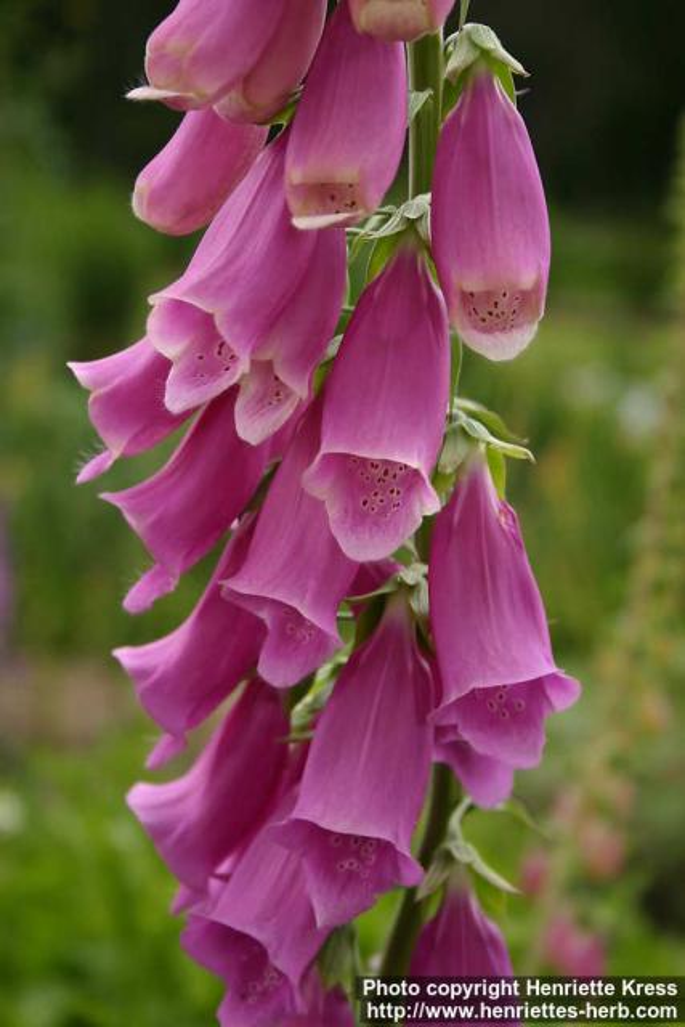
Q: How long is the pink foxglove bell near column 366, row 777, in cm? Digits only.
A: 4.8
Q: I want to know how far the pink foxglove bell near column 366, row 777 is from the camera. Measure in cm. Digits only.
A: 30.0
